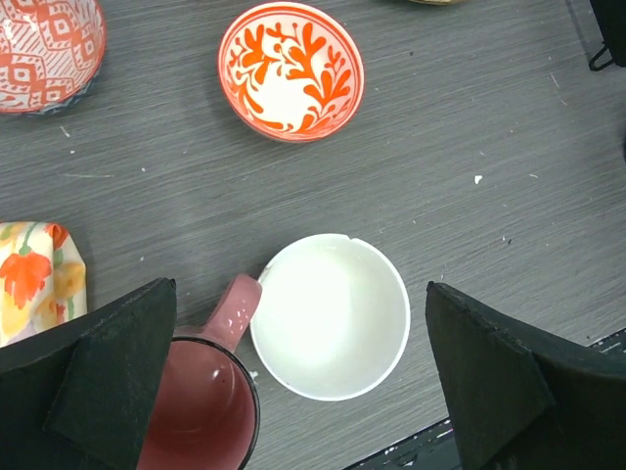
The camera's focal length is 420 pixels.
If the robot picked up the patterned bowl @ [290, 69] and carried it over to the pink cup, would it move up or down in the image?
Down.
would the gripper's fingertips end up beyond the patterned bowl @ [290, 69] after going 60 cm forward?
Yes.
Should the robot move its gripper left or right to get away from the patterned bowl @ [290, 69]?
Right.
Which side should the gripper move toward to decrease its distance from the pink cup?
Left.
